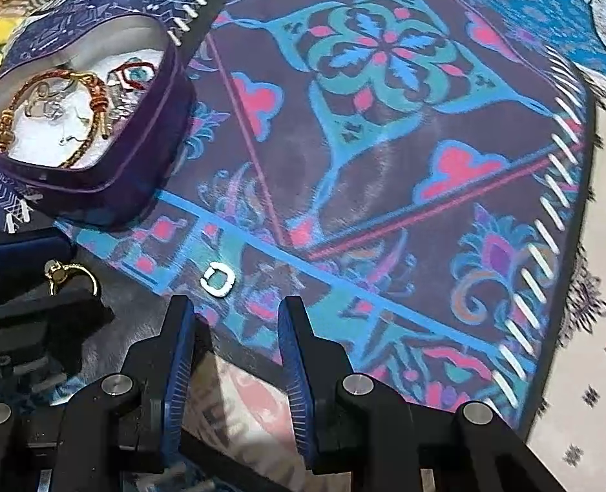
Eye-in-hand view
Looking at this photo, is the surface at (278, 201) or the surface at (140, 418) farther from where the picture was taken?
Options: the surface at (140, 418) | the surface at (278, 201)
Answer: the surface at (278, 201)
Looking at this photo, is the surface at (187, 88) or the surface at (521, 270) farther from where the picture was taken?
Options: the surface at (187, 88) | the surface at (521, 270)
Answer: the surface at (187, 88)
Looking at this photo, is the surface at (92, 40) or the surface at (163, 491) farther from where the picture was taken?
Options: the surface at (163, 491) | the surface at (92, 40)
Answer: the surface at (92, 40)
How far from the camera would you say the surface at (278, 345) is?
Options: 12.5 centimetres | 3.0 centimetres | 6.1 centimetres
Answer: 12.5 centimetres
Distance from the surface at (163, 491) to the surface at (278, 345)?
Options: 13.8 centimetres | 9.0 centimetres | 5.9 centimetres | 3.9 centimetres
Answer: 5.9 centimetres
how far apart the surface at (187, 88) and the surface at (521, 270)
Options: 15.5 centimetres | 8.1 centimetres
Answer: 15.5 centimetres
